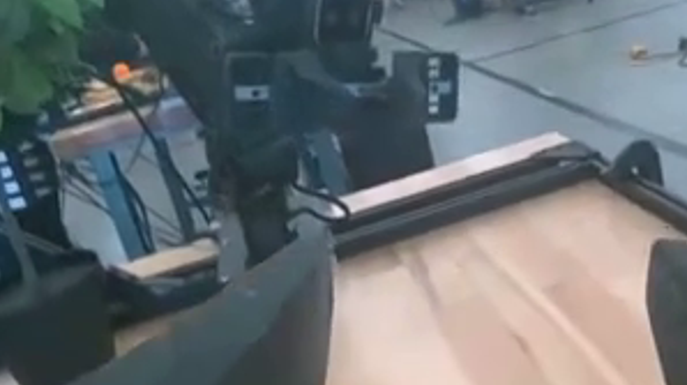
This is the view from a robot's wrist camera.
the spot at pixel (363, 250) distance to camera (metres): 0.822
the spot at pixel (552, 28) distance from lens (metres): 5.322
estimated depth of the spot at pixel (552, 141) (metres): 0.962
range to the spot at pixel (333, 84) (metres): 0.542
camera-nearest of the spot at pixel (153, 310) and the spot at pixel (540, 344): spot at pixel (540, 344)
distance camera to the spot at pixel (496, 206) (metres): 0.833
